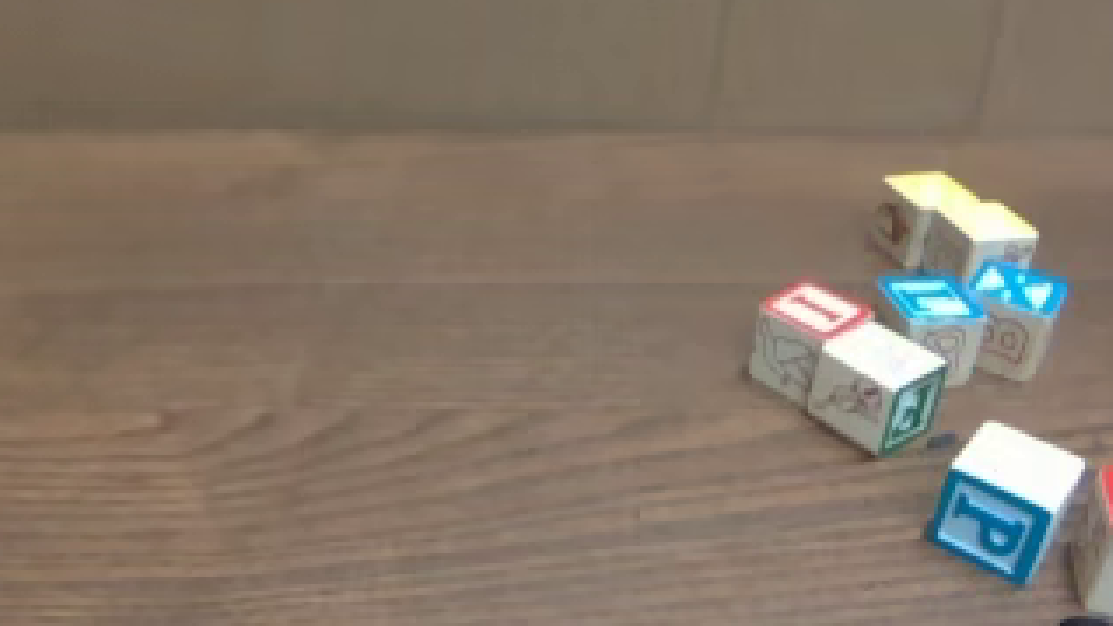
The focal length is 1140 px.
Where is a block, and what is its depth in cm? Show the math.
Position in the image: (1013, 480)
Edge pixels: (975, 560), (1033, 437)
Size in the image = √((1033 − 975)² + (560 − 437)²) = 136 px
Real size ≈ 4.1 cm
Depth = focal length × real size ÷ size in the image = 1140 × 4.1 ÷ 136 = 34.4 cm
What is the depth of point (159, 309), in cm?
45.9
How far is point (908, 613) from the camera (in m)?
0.32
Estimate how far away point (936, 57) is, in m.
0.60
